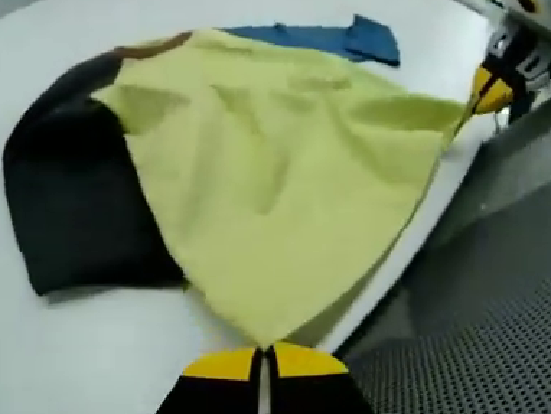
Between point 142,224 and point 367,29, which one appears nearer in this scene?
point 142,224

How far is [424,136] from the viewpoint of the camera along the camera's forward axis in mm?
265

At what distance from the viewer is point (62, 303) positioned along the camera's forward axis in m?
0.151

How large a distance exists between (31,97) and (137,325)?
322 mm

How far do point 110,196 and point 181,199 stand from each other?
0.187 ft

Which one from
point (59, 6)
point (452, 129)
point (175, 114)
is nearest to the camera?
point (175, 114)

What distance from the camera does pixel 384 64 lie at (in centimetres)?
39.7

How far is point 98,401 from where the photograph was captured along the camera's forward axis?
4.84 inches

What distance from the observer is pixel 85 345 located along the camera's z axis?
0.461 ft

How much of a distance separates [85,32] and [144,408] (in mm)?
550

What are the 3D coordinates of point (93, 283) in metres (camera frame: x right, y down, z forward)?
(-0.109, 0.047, 0.157)

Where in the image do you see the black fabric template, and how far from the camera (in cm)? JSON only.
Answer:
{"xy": [80, 207], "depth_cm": 18.7}

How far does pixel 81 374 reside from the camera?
130mm

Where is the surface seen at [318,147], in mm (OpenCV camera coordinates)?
(35, -49, 248)

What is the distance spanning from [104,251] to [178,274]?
0.049 m

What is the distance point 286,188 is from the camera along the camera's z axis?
218 millimetres

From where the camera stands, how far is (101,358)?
13.8 cm

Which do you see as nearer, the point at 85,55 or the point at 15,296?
the point at 15,296
